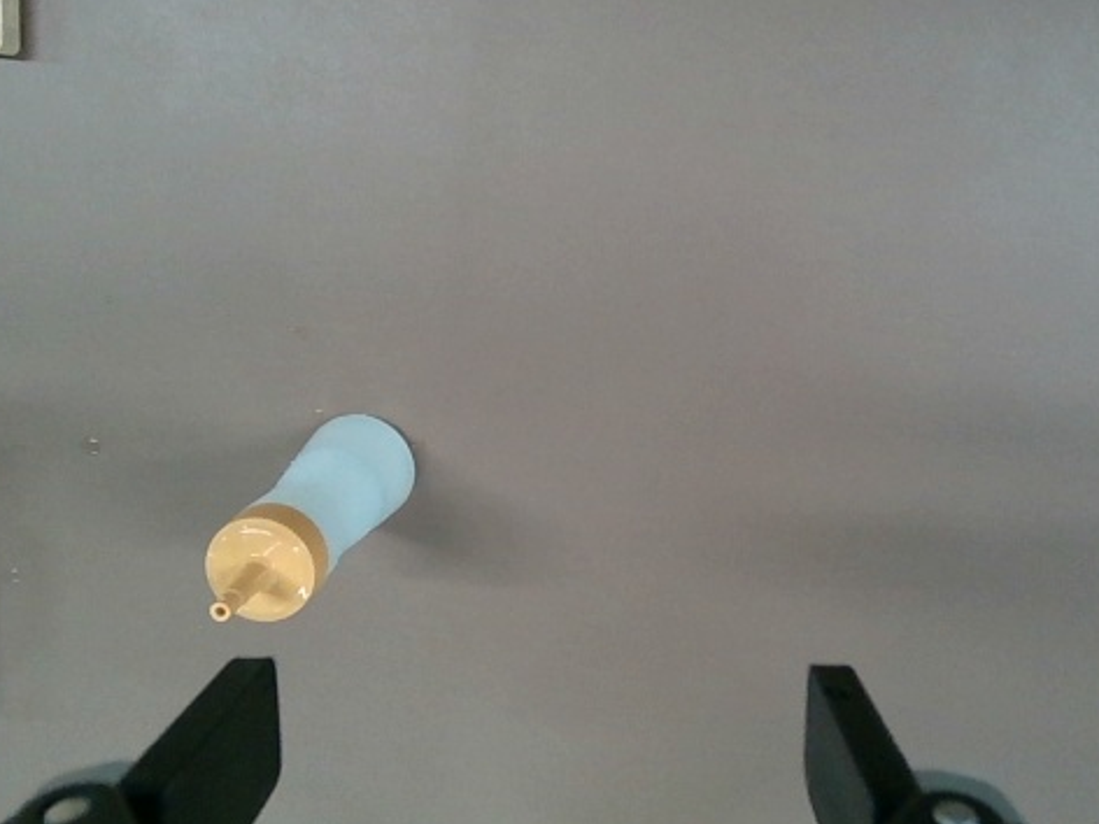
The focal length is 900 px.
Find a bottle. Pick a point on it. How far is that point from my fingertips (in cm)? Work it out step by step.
Where the fingertips would meet: pixel (549, 683), depth ≈ 16.4 cm
Bottle: pixel (273, 555), depth ≈ 41.5 cm
Forward = object depth - fingertip depth = 41.5 - 16.4 = 25.1 cm
Right of the fingertips ≈ -14.4 cm
Down from the fingertips ≈ 3.3 cm
Distance = √(forward² + right² + down²) = √(25.1² + (-14.4)² + 3.3²) = 29.1 cm
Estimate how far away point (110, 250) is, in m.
0.56
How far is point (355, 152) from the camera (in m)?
0.54
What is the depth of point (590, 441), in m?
0.57
